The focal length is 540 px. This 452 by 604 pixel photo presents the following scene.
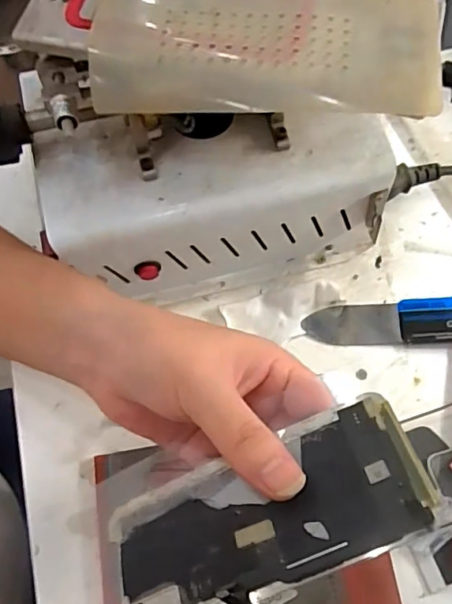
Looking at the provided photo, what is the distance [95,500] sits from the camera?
1.079 feet

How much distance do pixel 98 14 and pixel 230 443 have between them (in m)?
0.23

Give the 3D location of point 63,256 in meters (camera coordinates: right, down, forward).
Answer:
(-0.095, -0.026, 0.329)

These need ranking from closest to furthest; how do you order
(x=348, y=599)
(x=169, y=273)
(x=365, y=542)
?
1. (x=365, y=542)
2. (x=348, y=599)
3. (x=169, y=273)

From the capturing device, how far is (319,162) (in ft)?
1.11

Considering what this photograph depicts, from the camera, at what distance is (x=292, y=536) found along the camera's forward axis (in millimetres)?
197

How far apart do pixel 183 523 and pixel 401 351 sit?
207 millimetres

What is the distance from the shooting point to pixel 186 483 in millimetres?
235

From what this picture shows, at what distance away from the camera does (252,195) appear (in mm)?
332

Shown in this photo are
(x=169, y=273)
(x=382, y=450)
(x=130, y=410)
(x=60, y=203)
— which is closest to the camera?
(x=382, y=450)

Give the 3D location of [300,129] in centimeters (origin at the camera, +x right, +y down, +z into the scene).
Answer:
(4.7, -10.5, 34.7)

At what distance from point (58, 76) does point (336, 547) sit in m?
0.28

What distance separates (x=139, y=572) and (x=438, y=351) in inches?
9.64

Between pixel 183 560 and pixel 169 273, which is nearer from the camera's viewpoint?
pixel 183 560

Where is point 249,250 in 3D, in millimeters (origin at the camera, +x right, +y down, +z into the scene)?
(17, -34, 374)

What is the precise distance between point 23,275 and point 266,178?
0.15 metres

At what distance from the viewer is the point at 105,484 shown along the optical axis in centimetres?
33.0

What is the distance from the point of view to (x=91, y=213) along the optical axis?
326 mm

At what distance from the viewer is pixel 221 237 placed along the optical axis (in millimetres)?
351

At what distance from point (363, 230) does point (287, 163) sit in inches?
3.50

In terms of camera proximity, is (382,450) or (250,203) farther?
(250,203)

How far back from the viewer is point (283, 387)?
9.64 inches

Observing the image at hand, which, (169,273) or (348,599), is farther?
(169,273)
